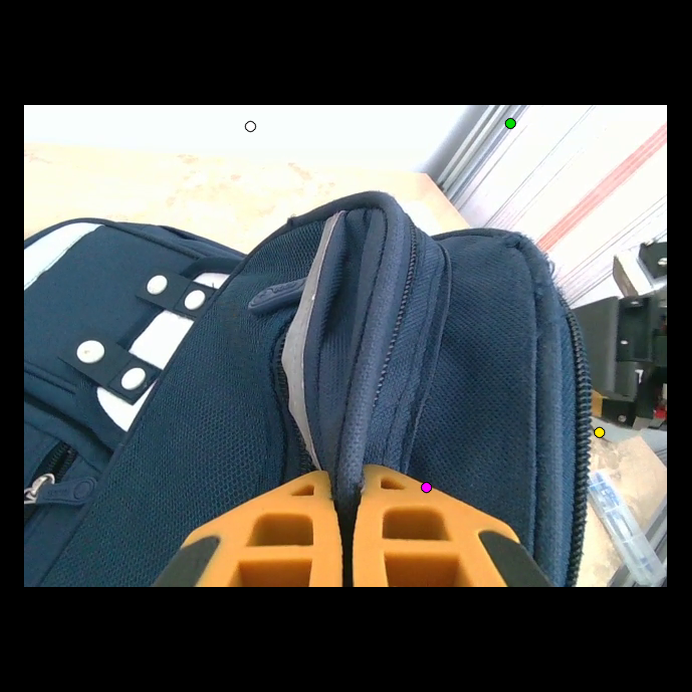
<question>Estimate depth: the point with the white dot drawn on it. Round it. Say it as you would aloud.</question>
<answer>Fifty-seven centimetres</answer>
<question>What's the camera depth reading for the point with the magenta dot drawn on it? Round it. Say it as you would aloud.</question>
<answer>Eight centimetres</answer>
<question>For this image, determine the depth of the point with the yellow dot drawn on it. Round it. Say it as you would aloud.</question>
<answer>Fifty-eight centimetres</answer>
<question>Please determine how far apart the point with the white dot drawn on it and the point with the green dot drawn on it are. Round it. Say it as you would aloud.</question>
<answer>Fifty centimetres</answer>
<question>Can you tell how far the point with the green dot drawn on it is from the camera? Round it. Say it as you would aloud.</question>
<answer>Seventy-five centimetres</answer>
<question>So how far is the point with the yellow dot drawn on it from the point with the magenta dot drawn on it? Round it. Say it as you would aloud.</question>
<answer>Sixty-three centimetres</answer>
